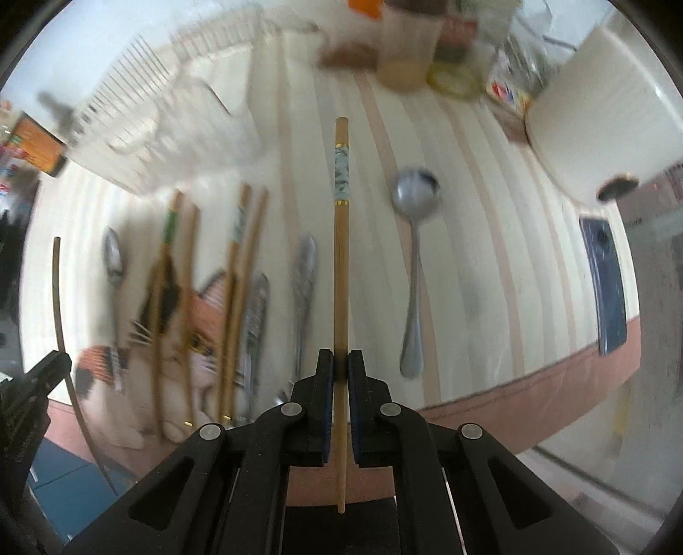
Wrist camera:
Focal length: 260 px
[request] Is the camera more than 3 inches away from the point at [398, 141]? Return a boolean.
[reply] true
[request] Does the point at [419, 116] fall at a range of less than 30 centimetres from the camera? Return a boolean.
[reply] true
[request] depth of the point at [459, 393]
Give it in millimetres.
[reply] approximately 177 millimetres
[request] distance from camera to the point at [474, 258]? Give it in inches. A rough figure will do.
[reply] approximately 7 inches
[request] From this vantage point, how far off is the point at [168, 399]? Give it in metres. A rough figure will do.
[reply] approximately 0.17 metres
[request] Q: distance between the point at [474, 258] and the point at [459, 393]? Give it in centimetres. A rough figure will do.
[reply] approximately 11 centimetres
